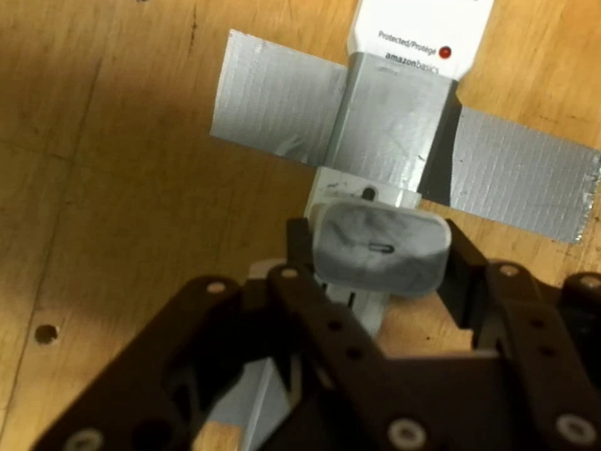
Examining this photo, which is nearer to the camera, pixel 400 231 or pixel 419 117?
pixel 400 231

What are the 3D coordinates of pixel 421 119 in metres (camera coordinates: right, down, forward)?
(0.051, -0.044, 0.193)

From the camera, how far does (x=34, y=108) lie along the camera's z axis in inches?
8.00

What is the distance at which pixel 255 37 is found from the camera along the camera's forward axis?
0.208 m

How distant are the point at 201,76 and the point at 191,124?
0.022 metres

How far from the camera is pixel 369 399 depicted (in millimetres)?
73

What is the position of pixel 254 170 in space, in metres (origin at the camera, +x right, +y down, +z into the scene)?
(-0.022, -0.026, 0.215)

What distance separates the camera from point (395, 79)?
0.189 metres

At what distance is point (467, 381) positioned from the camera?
8.7 centimetres

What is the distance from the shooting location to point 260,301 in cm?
12.1

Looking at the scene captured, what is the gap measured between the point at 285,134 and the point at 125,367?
0.147 m

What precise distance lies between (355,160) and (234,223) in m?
0.065

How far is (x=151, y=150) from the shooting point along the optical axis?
0.689 ft

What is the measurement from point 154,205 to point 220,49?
0.253 ft

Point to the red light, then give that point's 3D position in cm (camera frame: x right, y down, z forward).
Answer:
(445, 52), at (5.9, -7.0, 18.8)

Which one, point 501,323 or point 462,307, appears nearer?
point 501,323

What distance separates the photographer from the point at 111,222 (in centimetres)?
21.2
